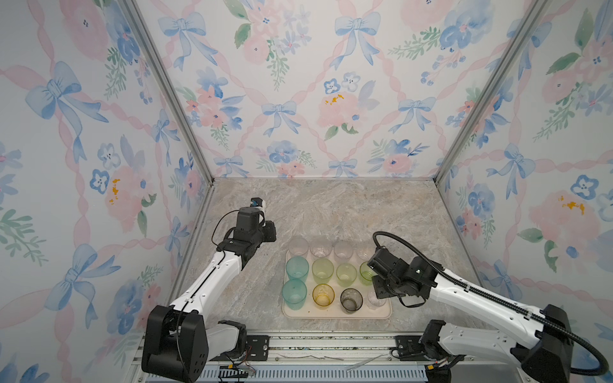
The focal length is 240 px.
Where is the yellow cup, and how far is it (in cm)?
(323, 296), 85.7 cm
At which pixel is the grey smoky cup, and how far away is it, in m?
(351, 300), 0.845 m
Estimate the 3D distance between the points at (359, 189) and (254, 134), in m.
0.574
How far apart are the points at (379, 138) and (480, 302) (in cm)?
81.7
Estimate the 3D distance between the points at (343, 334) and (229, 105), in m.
0.962
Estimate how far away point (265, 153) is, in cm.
117.2
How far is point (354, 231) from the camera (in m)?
1.050
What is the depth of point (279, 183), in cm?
123.7
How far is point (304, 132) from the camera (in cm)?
108.4
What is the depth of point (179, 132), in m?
1.020
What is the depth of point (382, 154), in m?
1.178
